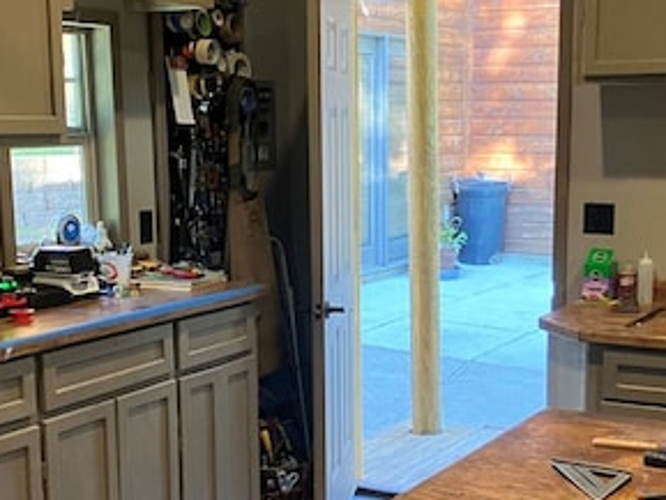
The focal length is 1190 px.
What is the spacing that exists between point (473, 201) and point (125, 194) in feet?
23.4

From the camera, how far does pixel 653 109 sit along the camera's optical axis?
403 cm

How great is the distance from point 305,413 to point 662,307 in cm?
135

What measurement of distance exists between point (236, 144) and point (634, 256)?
1481mm

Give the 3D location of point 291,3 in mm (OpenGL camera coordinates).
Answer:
(-163, 974, -4811)

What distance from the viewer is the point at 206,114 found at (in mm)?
4294

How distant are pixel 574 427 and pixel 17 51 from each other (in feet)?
5.77

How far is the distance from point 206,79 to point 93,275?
98 centimetres

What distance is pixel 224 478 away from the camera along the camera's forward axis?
371 cm

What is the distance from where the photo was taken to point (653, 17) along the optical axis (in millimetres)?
3657

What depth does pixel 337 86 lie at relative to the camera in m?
4.13

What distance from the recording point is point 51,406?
302cm

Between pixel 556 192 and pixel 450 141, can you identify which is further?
pixel 450 141

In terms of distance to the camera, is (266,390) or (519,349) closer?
(266,390)

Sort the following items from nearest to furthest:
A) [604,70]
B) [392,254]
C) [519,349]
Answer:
[604,70]
[519,349]
[392,254]

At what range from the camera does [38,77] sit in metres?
3.30

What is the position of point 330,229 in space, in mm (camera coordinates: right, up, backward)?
(-7, 69, -4054)

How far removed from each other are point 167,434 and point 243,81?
149 centimetres

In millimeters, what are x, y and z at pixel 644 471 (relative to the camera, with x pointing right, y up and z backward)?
(610, -433, -2302)

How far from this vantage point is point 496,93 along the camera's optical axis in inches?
427

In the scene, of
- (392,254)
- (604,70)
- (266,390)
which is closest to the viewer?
(604,70)

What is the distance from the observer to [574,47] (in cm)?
396

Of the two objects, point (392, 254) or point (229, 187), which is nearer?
point (229, 187)
